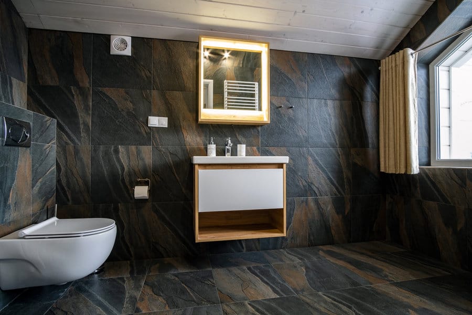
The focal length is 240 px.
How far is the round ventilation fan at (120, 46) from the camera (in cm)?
204.9
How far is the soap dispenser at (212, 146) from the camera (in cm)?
207.2
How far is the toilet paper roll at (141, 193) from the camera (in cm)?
194.4
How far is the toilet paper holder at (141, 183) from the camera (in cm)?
204.7
